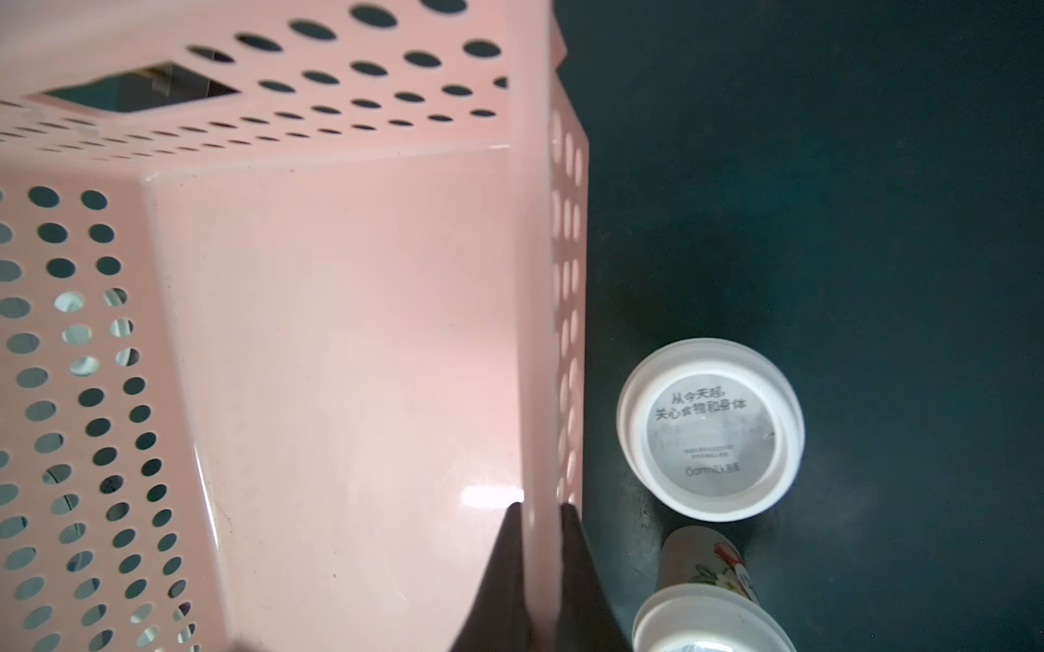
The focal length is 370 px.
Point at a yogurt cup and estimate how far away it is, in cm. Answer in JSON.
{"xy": [708, 411], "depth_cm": 15.3}
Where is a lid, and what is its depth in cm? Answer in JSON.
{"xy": [694, 616], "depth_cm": 15.9}
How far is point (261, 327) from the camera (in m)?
0.185
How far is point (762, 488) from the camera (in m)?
0.148
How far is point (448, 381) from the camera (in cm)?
16.3
